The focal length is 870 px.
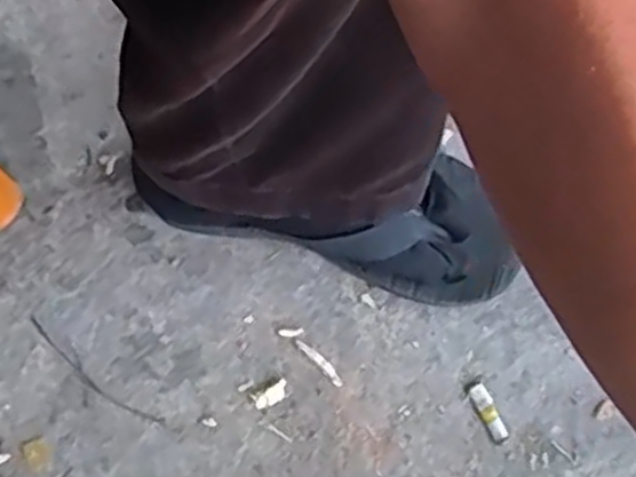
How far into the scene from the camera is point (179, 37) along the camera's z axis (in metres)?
0.369

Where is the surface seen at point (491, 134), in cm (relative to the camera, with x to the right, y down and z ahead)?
(3.8, -2.3, 19.0)

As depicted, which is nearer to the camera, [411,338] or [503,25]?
[503,25]

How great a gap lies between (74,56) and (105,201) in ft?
0.475

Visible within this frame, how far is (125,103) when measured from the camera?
1.613ft

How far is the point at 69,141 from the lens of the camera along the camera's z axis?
0.707m

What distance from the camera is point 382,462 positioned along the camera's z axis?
598 millimetres

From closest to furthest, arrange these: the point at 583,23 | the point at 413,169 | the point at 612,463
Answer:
the point at 583,23 → the point at 413,169 → the point at 612,463

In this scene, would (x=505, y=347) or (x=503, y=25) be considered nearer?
(x=503, y=25)

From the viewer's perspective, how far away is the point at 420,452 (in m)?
0.600

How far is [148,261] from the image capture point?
2.167 ft

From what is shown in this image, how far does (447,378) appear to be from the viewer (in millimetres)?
619

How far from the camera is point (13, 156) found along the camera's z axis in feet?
2.297

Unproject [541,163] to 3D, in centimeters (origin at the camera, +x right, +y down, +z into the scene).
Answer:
(4.6, -1.6, 17.8)

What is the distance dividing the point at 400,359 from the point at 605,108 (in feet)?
1.572

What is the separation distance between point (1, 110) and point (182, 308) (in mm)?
230

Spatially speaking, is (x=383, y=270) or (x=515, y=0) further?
(x=383, y=270)

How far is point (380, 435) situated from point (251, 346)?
0.113 meters

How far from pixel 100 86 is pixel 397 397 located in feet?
1.177

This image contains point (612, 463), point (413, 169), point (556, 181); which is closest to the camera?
point (556, 181)

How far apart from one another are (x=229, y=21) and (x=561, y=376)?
39.1 cm

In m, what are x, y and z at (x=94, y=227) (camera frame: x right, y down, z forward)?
(-0.169, -0.008, 0.675)

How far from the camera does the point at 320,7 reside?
0.370 metres
